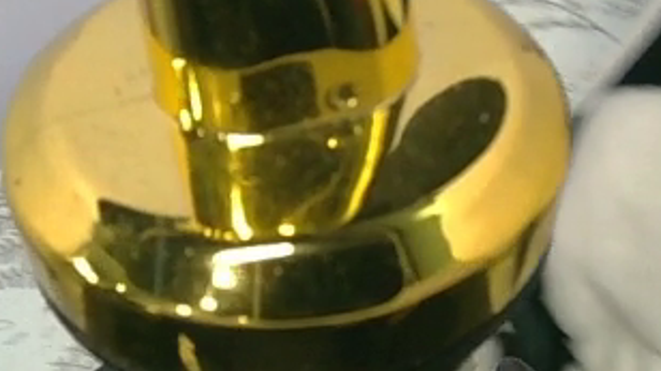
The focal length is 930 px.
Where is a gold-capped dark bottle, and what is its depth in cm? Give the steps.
Position in the image: (284, 127)
Endpoints: (33, 263), (546, 244)
Apparent span = √((546 - 33)² + (263 - 244)²) = 513 px
Real span ≈ 3.9 cm
Distance from the camera = focal length · real span / apparent span = 930 · 3.9 / 513 = 7.1 cm
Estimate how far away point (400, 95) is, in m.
0.069
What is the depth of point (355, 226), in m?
0.064
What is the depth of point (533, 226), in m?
0.069
